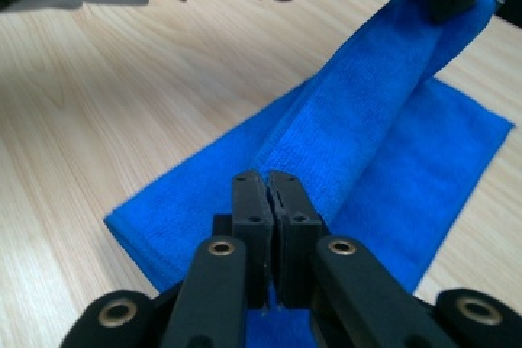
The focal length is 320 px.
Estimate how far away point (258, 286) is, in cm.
7.7
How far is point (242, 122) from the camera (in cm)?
23.1
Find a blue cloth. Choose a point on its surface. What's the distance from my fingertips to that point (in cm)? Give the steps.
Where the fingertips would meet: pixel (262, 192), depth ~ 11.2 cm
Blue cloth: pixel (350, 112), depth ~ 17.5 cm
Ahead = object depth - fingertip depth = 17.5 - 11.2 = 6.3 cm
Right of the fingertips ~ 5.4 cm
Down from the fingertips ~ -4.1 cm
Total distance = sqrt(ahead**2 + right**2 + down**2) = sqrt(6.3**2 + 5.4**2 + (-4.1)**2) = 9.3 cm
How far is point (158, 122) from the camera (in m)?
0.23
